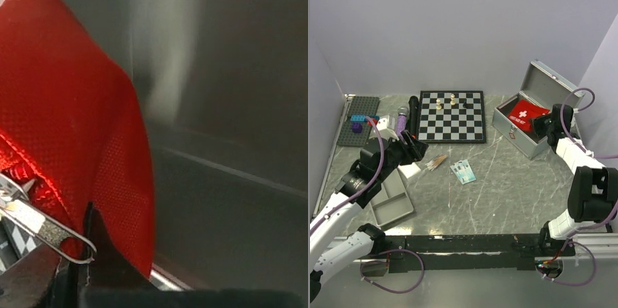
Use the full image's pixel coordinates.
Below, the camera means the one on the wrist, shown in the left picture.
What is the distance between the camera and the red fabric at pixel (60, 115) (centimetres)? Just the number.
11.5
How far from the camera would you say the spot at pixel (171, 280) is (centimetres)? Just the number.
18.1
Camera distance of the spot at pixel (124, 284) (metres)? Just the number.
0.078
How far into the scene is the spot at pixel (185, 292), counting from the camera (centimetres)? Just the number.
3.4
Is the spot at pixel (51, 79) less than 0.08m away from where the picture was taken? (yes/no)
No.
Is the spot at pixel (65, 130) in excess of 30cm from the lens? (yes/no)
No.
